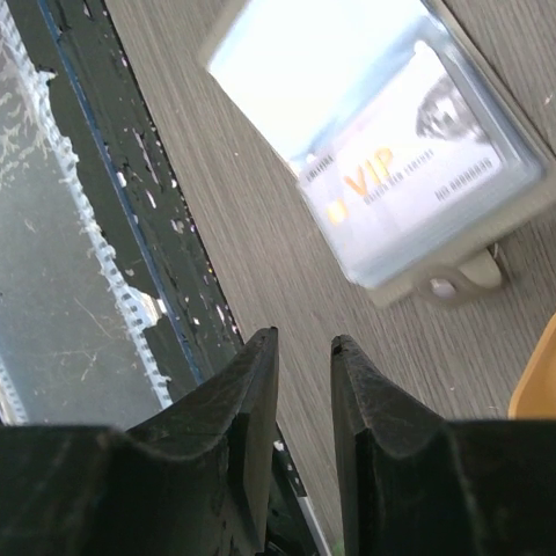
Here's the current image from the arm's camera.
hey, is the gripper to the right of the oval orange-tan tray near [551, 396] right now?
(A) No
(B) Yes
(A) No
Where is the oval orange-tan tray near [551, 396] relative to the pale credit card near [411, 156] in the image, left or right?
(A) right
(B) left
(A) right
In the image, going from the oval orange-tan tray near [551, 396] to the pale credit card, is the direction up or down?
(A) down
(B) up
(B) up
